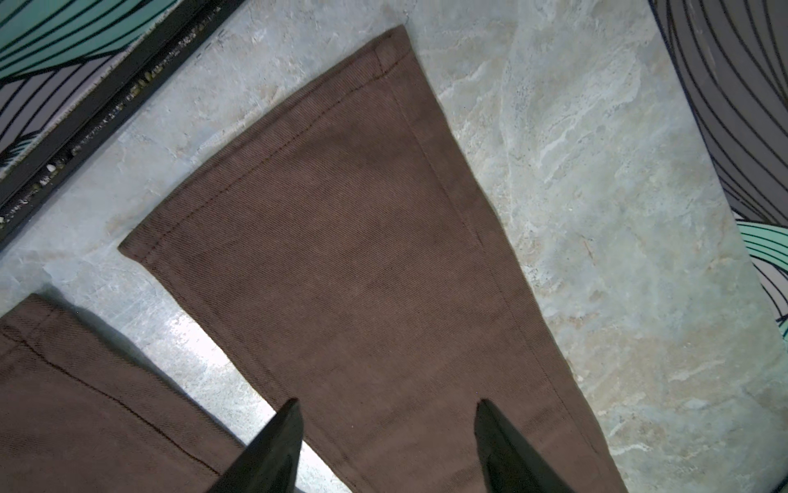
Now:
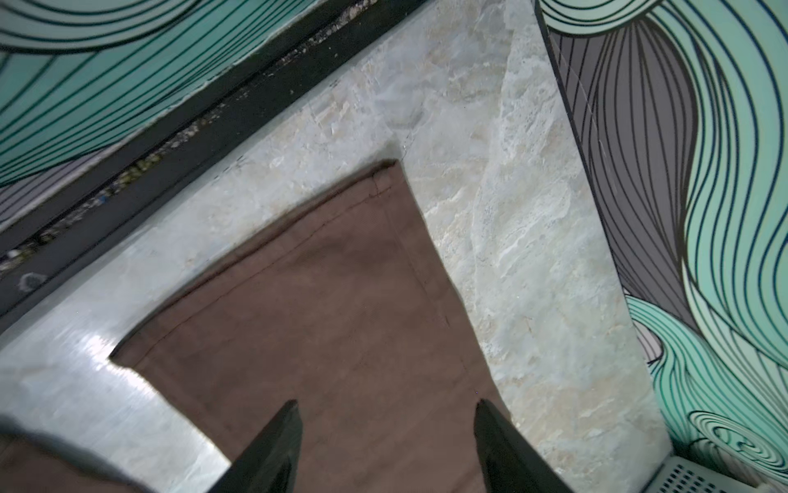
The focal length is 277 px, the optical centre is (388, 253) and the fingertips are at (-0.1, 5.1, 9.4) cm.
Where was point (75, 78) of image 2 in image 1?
out of view
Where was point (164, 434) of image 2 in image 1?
[180, 332]
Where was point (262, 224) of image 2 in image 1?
[250, 109]
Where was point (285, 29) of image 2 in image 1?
out of view
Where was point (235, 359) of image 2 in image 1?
[239, 263]
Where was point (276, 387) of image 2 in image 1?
[285, 299]
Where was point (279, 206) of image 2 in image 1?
[266, 88]
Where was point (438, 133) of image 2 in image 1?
out of view
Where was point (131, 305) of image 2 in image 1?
[131, 195]
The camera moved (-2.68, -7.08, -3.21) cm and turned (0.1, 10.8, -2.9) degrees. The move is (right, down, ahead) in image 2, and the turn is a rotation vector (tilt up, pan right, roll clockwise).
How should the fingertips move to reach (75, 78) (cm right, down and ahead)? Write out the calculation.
In image 1: out of view, so can't triangulate
Depth ≈ 12.3 cm
Right of the camera ≈ -13.9 cm
Down from the camera ≈ -7.3 cm
Offset = (right, down, depth) − fingertips = (-13.9, -7.3, 12.3) − (-0.1, 5.1, 9.4) = (-13.8, -12.4, 2.9) cm
Between the fingers? no
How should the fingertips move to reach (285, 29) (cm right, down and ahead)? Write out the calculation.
In image 1: out of view, so can't triangulate
Depth ≈ 20.8 cm
Right of the camera ≈ -7.7 cm
Down from the camera ≈ -15.8 cm
Offset = (right, down, depth) − fingertips = (-7.7, -15.8, 20.8) − (-0.1, 5.1, 9.4) = (-7.6, -20.9, 11.4) cm
Between the fingers? no
